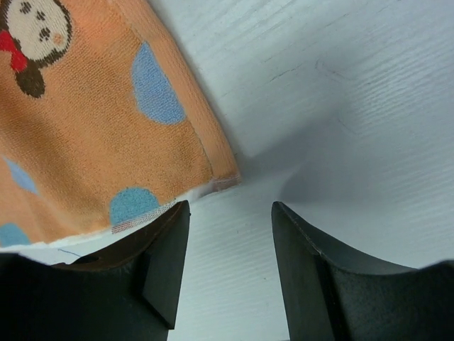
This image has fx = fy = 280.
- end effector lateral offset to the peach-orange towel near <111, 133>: left by 7cm
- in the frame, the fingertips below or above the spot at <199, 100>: below
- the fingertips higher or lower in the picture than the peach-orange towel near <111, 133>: lower
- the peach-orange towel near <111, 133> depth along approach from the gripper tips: 4cm
